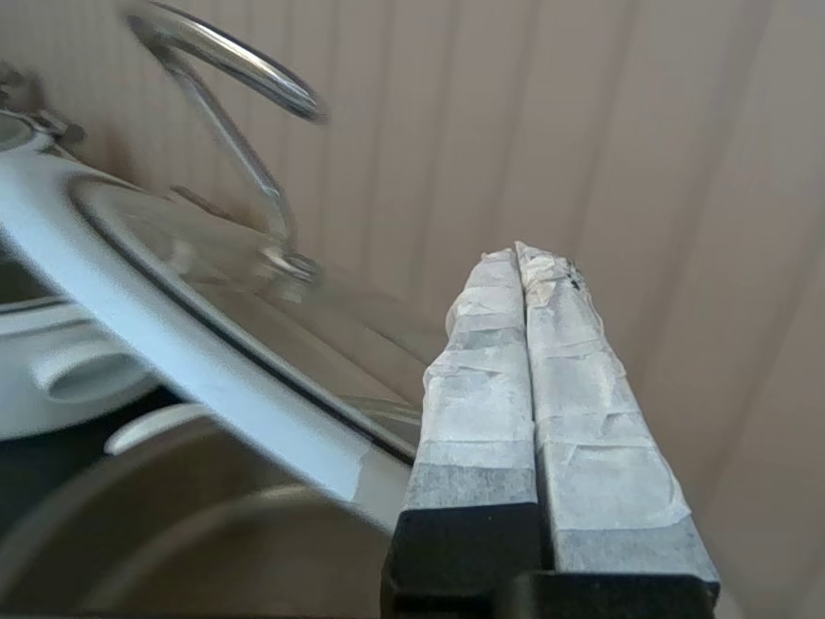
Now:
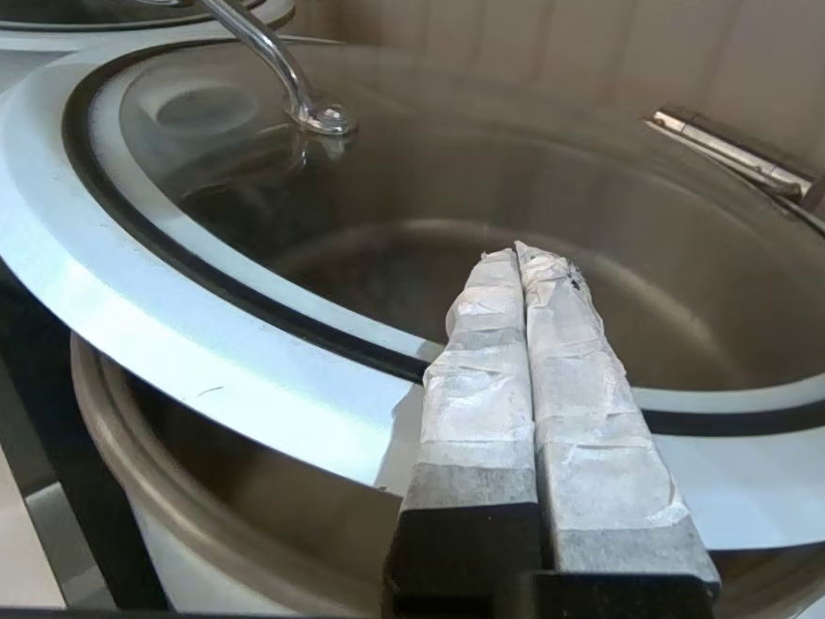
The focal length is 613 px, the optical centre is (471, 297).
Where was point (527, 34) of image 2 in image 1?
[403, 294]
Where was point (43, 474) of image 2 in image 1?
out of view
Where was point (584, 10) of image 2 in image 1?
[447, 286]
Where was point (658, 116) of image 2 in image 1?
hidden
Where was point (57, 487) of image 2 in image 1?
out of view
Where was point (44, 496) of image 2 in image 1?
out of view
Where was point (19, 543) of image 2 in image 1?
out of view
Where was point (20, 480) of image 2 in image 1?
out of view
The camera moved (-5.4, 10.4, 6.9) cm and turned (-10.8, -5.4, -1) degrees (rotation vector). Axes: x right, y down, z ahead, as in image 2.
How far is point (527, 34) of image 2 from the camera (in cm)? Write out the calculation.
In image 1: (403, 294)
Lens distortion: small
Corrected for the turn = (403, 294) rotated by (10.8, 5.4, 1) degrees = (462, 177)
Disparity in y = 177 - 34 = 143 px
Pixels from centre = 177 - 297 = -120 px
Depth = (focal length · move down - pixels from centre · move ahead) / disparity = (613 · 10.4 - (-120) · 6.9) / 143 = (6375.2 - (-828)) / 143 = 7203.2 / 143 = 50.4 cm
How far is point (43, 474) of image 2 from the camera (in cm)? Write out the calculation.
In image 1: out of view, so can't triangulate
Depth by eye ≈ 28.1 cm
